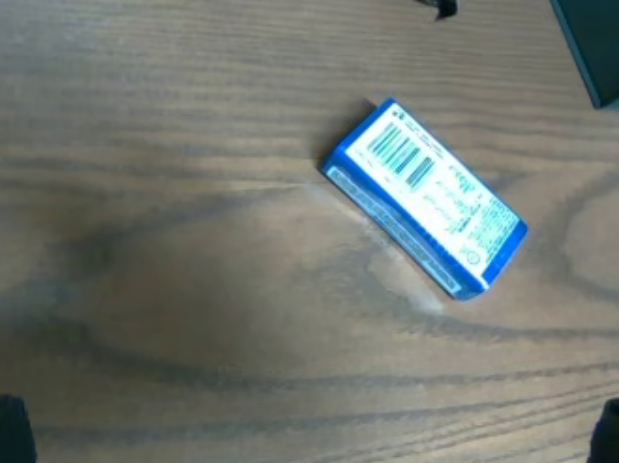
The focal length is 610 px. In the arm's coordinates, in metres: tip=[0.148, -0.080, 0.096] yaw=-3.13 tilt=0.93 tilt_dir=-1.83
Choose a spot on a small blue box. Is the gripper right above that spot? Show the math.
Small blue box: at (391, 167)
Spot straight below the gripper: (185, 459)
Error right in the image ≈ 0.063 m
Error up in the image ≈ 0.101 m
Image right, in the arm's axes = (cos(yaw), sin(yaw)) = (cos(-3.13), sin(-3.13)) = (-1.000, -0.012)
Image up, in the arm's axes = (-sin(yaw), cos(yaw)) = (0.012, -1.000)
Move = error right × image right + error up × image up = 0.063 × (-1.000, -0.012) + 0.101 × (0.012, -1.000) = (-0.062, -0.102) m
New position = tip + move = (0.148, -0.080) + (-0.062, -0.102) = (0.086, -0.182) m
Distance to move = √((-0.062)² + (-0.102)²) = 0.119 m
Lined up (within 0.02 m)? 0.119 ≥ 0.02, so no
